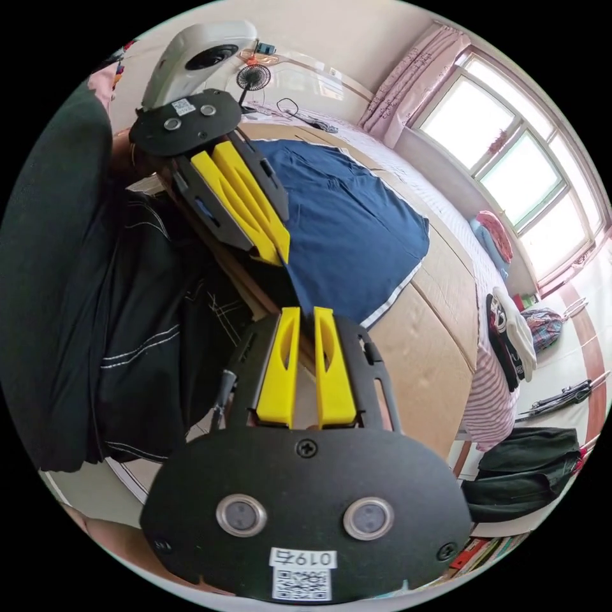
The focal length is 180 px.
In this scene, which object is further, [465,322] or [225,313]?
[465,322]

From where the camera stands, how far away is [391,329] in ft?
1.10

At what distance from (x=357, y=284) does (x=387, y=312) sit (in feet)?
0.29

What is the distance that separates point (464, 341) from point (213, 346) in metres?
0.67

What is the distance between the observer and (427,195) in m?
1.30

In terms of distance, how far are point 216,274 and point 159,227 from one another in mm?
140

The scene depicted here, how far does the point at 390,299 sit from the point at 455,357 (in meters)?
0.29

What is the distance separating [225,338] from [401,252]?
0.49m

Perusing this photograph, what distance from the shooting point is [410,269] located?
16.94 inches

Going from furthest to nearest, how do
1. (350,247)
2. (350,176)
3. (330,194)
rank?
1. (350,176)
2. (330,194)
3. (350,247)

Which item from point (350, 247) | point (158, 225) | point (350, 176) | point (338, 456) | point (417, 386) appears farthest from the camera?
point (350, 176)

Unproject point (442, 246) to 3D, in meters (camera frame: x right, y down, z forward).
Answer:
(0.640, -0.302, 0.683)

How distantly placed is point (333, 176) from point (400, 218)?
0.29m

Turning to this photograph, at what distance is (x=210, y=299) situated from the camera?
0.26 m

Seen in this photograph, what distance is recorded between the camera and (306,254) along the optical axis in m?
0.33

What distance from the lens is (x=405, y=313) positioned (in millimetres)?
369

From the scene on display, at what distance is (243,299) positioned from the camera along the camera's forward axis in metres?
0.27

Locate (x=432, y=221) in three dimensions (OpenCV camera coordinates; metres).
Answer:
(0.712, -0.503, 0.806)

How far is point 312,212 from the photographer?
390 millimetres

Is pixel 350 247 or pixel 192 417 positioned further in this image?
pixel 350 247

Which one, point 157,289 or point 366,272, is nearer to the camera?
point 157,289

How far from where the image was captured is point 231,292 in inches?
10.71

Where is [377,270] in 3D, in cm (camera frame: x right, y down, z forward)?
(15.6, -8.8, 38.2)
